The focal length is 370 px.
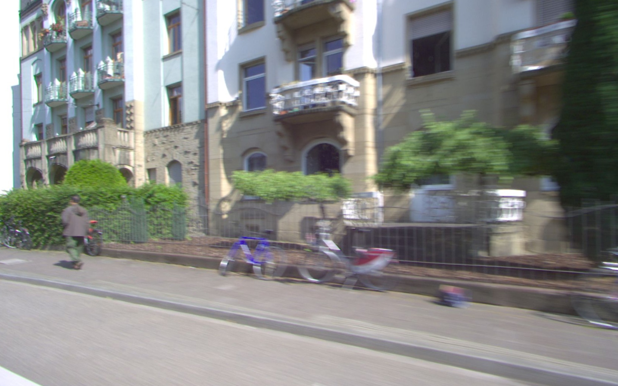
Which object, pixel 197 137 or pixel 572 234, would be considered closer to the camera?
pixel 572 234

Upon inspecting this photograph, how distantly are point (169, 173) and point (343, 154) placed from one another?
10.3m

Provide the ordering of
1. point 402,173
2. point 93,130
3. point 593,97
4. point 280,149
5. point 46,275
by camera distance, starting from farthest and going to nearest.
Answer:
point 93,130 > point 280,149 > point 46,275 > point 402,173 > point 593,97

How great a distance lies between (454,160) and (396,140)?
630cm

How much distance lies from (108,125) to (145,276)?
1314cm

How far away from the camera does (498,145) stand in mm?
5998

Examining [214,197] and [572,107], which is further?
[214,197]

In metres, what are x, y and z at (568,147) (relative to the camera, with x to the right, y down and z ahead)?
(3.69, -0.62, 5.22)

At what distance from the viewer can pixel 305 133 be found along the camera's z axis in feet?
45.2

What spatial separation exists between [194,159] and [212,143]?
1458 millimetres

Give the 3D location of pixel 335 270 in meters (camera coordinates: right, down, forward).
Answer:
(0.46, 1.28, 6.24)

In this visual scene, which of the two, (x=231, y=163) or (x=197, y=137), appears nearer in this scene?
(x=231, y=163)

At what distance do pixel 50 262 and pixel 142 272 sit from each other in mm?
3614

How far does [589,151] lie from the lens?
5.02 metres

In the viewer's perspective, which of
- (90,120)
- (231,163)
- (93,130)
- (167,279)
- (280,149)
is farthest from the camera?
(90,120)

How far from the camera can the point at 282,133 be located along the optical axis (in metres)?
13.4

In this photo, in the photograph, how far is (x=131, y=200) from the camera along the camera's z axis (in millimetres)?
12227

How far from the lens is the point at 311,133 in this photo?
1363 centimetres

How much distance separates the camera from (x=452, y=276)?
590 centimetres

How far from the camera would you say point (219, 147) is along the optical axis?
16.3m

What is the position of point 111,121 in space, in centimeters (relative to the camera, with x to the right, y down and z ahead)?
(-977, -342, 1833)

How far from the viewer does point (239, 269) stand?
25.3ft

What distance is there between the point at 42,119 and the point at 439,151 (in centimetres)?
2948
